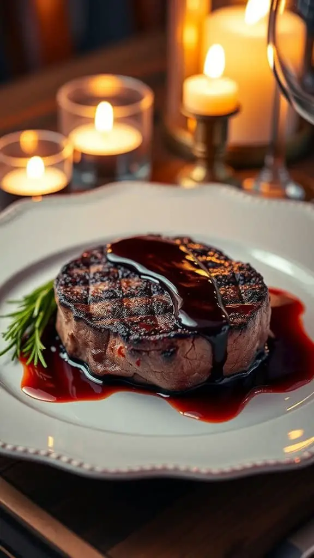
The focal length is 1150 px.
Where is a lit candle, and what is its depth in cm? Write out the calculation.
Position in the image: (210, 88)
Edge pixels: (206, 115), (218, 44)
Size in the image = sqrt((218 - 206)^2 + (115 - 44)^2) = 72 px
Real size ≈ 4.8 cm
Depth = focal length * real size / size in the image = 1150 * 4.8 / 72 = 76.7 cm
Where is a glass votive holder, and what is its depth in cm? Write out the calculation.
Position in the image: (107, 128)
Edge pixels: (97, 75), (117, 180)
Size in the image = sqrt((117 - 97)^2 + (180 - 75)^2) = 107 px
Real size ≈ 7.6 cm
Depth = focal length * real size / size in the image = 1150 * 7.6 / 107 = 81.7 cm
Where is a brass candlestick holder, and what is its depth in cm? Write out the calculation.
Position in the image: (208, 152)
Edge pixels: (203, 183), (215, 116)
Size in the image = sqrt((215 - 203)^2 + (183 - 116)^2) = 68 px
Real size ≈ 4.8 cm
Depth = focal length * real size / size in the image = 1150 * 4.8 / 68 = 81.2 cm
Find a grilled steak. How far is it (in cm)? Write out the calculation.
Position in the image: (152, 321)
Edge pixels: (58, 315), (267, 325)
Size in the image = sqrt((267 - 58)^2 + (325 - 315)^2) = 209 px
Real size ≈ 11.4 cm
Depth = focal length * real size / size in the image = 1150 * 11.4 / 209 = 62.7 cm
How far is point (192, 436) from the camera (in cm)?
58.8
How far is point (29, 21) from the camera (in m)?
1.050
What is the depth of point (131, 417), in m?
0.604
